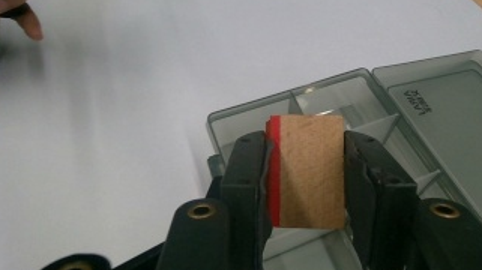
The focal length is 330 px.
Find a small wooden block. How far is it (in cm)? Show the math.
Pixel: (305, 188)
Endpoints: (304, 115), (306, 226)
Apparent size = sqrt((306 - 304)^2 + (226 - 115)^2) = 111 px
Real size ≈ 3.1 cm
Distance from the camera = focal length * real size / apparent size = 330 * 3.1 / 111 = 9.2 cm
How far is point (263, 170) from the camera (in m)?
0.080
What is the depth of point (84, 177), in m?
0.247
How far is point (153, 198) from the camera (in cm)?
23.9
